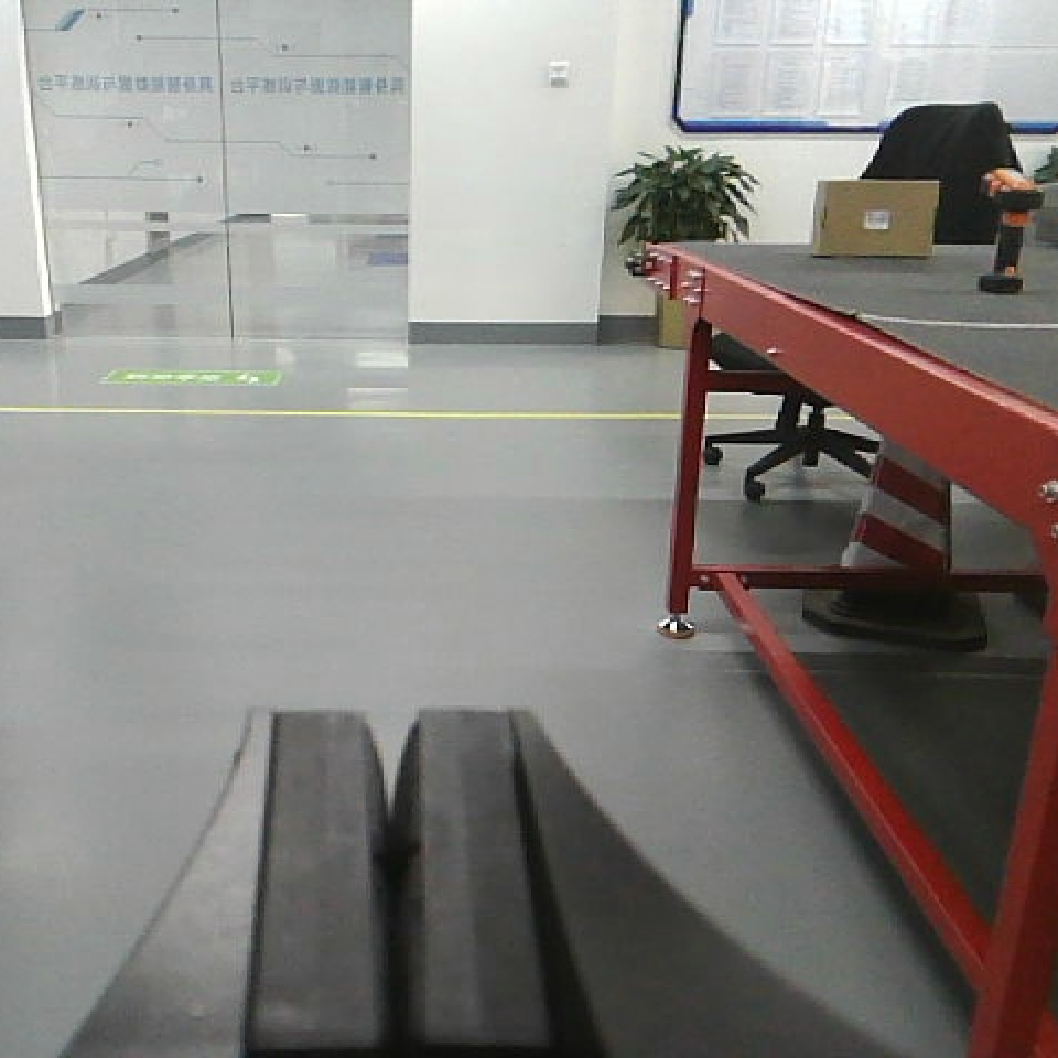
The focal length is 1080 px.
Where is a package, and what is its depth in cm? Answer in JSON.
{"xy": [867, 219], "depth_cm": 223.7}
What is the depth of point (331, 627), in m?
2.322
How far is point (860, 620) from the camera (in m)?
2.286
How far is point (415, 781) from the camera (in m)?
0.099
